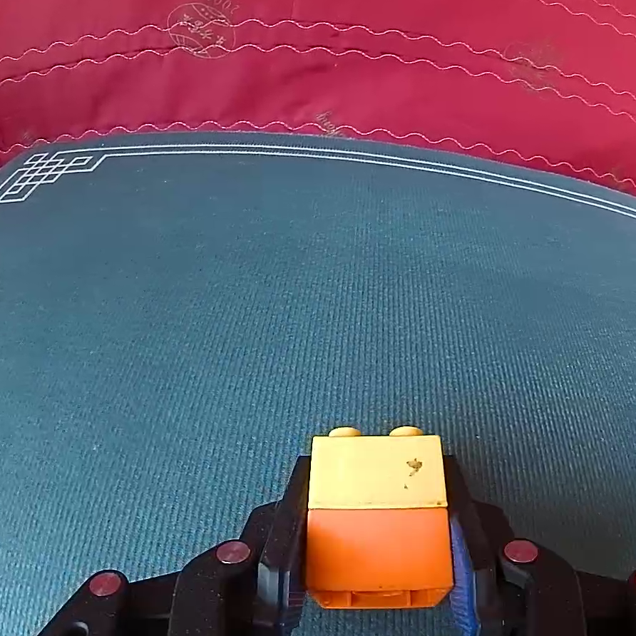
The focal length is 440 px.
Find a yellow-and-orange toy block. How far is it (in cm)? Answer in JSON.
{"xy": [376, 498], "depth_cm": 9.7}
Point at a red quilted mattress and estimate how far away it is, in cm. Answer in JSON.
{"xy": [609, 18], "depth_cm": 31.4}
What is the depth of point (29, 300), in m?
0.16
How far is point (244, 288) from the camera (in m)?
0.18
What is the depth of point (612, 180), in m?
0.41
